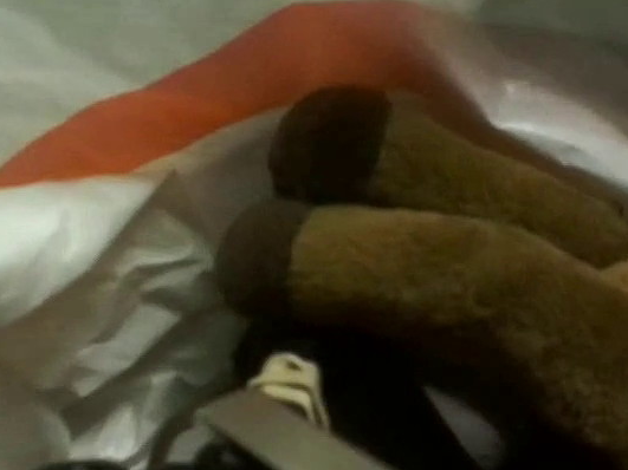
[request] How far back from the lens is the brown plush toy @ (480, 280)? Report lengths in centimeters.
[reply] 13.7 centimeters
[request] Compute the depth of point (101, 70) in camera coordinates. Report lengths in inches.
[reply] 6.6 inches
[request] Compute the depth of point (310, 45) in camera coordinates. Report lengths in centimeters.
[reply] 16.9 centimeters
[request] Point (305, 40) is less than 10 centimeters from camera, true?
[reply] no
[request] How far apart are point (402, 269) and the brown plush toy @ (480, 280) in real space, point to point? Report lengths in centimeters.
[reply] 1.3 centimeters
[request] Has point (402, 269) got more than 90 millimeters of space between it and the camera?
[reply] yes
